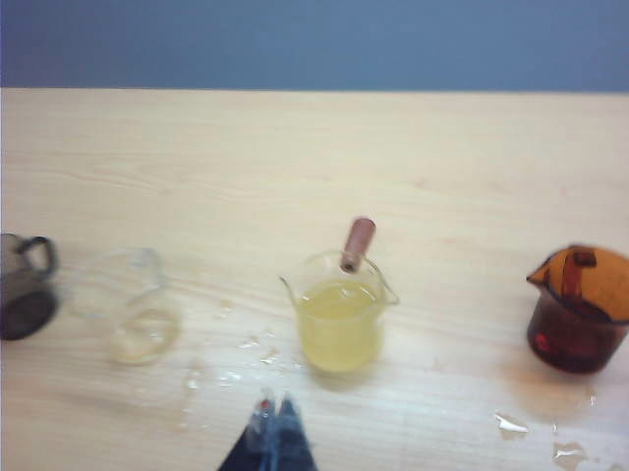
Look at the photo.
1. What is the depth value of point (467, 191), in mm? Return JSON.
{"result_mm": 424}
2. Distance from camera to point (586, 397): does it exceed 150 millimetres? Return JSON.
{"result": true}
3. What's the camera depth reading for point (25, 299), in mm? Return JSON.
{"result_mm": 329}
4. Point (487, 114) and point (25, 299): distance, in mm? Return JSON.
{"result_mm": 493}
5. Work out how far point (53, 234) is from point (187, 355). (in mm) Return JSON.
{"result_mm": 218}
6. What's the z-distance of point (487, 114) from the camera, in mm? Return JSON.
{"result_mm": 524}
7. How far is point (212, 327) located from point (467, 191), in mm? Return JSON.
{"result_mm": 262}
